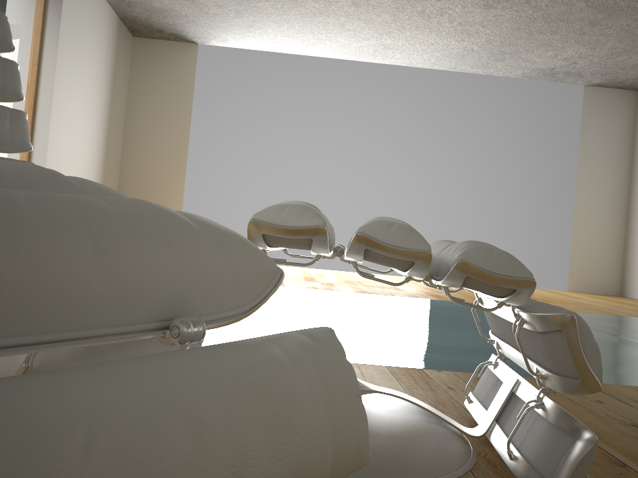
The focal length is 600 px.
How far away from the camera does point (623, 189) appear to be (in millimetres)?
7123

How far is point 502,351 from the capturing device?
4.24 ft

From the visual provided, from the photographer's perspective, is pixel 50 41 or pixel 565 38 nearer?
pixel 50 41

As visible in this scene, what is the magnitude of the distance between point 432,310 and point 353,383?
3.19 metres

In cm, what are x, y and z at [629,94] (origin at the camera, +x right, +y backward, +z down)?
(370, -712, -173)

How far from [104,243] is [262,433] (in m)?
0.16

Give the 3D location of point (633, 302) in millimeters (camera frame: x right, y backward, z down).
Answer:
(3218, -6183, 647)

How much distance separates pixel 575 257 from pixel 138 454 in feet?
24.5

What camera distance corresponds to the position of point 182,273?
459 millimetres

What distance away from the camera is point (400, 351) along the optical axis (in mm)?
2128

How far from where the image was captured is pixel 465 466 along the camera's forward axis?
1.05 metres

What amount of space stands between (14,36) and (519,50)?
4.63 m

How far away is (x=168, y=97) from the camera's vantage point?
676 cm

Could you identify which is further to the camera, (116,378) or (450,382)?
(450,382)

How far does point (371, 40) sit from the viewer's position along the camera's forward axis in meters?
6.15

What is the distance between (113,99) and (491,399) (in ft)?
19.2

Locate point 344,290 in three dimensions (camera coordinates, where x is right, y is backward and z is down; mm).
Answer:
(186, -4418, 376)

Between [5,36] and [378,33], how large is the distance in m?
4.67

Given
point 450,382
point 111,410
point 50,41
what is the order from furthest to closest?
point 50,41 > point 450,382 > point 111,410

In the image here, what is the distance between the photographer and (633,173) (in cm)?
707

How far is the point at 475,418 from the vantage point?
4.15 ft

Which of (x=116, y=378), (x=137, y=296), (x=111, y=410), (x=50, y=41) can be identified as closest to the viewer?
(x=111, y=410)

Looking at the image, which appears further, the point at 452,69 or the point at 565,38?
the point at 452,69
